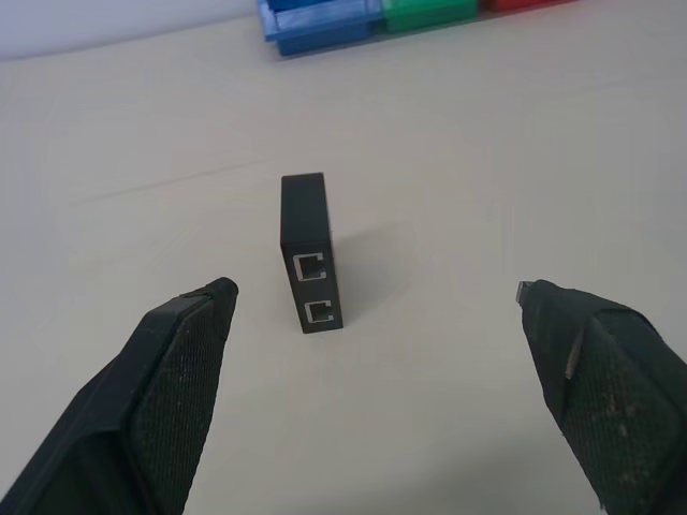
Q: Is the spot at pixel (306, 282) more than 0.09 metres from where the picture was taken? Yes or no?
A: yes
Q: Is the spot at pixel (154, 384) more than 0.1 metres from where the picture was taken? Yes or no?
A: no
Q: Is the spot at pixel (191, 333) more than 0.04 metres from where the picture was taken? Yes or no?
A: yes
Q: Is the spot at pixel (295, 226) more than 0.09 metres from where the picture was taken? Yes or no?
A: yes
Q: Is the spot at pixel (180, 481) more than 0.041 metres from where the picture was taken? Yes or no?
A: yes
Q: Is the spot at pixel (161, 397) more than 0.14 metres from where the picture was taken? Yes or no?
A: no
